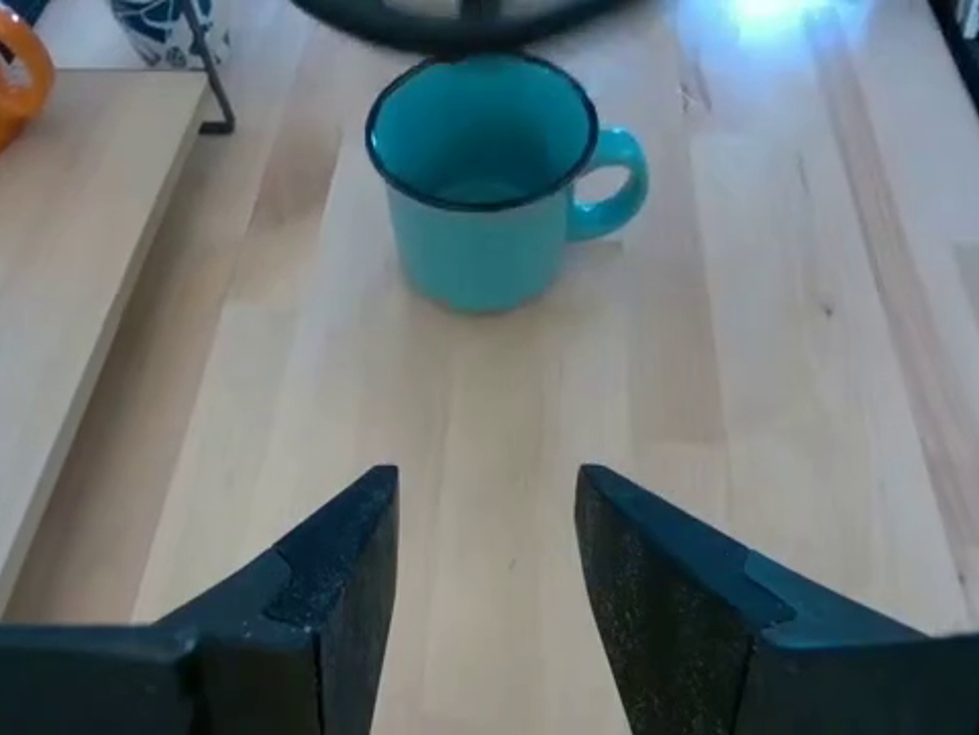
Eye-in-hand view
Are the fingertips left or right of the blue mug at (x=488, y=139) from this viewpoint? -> left
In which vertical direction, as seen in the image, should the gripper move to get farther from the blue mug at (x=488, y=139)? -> down
